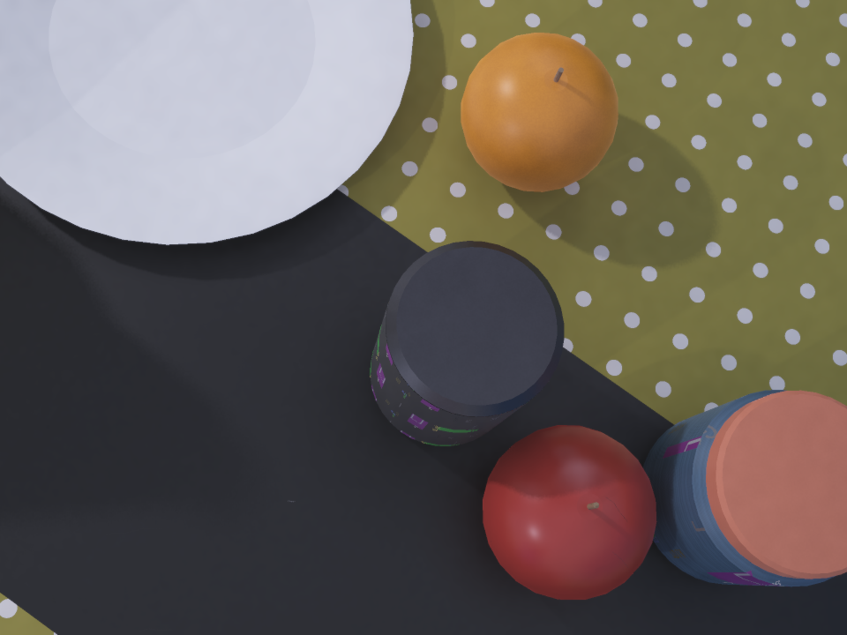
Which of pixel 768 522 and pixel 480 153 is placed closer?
pixel 768 522

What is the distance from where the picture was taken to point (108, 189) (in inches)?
20.14

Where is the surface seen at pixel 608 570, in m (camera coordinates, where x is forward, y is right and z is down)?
(0.444, 0.080, 0.109)

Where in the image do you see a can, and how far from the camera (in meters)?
(465, 342), 0.413 meters

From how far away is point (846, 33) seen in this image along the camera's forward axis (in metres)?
0.597

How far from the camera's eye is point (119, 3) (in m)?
0.545

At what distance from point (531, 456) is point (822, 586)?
0.181m

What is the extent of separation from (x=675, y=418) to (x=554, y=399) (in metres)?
0.064

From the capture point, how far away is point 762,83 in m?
0.583

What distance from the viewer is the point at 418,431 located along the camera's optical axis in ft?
1.575

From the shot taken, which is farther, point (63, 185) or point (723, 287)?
point (723, 287)

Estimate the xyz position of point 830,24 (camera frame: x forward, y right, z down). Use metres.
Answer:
(0.597, 0.237, -0.171)

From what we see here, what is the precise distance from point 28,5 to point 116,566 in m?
0.292

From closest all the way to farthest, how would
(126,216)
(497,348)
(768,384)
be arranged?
(497,348), (126,216), (768,384)

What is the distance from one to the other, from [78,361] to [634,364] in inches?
11.08

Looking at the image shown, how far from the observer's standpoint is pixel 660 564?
0.511m

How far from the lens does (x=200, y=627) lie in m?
0.479

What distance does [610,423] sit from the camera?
1.722ft
